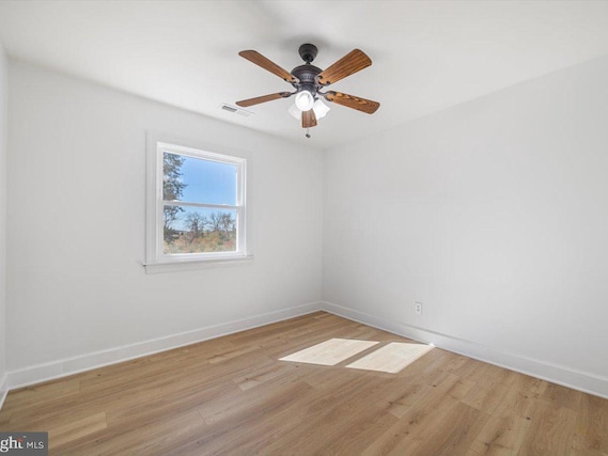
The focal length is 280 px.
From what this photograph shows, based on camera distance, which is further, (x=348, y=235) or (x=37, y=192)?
(x=348, y=235)

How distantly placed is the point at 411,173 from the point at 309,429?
2618 millimetres

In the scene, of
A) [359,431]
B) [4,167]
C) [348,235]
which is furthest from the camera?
[348,235]

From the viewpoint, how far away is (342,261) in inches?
156

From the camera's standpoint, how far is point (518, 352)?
7.60ft

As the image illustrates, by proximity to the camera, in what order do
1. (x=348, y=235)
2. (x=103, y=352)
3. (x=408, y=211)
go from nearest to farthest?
(x=103, y=352) < (x=408, y=211) < (x=348, y=235)

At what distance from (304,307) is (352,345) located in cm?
121

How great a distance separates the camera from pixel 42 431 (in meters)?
1.74

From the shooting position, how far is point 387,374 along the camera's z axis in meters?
2.35

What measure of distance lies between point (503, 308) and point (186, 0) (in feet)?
10.5

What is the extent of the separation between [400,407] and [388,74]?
2468mm

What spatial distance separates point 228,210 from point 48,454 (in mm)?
2354

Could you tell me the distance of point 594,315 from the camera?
1962 mm

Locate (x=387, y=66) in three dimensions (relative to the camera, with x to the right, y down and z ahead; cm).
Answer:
(64, -122, 211)

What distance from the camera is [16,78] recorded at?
7.24ft

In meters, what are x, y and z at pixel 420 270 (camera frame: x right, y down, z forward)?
(1.29, 0.47, 3.05)

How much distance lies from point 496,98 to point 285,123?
210 cm

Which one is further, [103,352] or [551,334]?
[103,352]

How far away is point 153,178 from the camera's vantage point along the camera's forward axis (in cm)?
280

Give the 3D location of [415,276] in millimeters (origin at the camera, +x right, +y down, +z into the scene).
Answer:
(1249, 537, 3094)

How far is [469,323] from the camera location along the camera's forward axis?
2628 mm

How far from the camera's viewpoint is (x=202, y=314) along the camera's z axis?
312 cm

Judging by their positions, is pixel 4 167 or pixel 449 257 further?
pixel 449 257
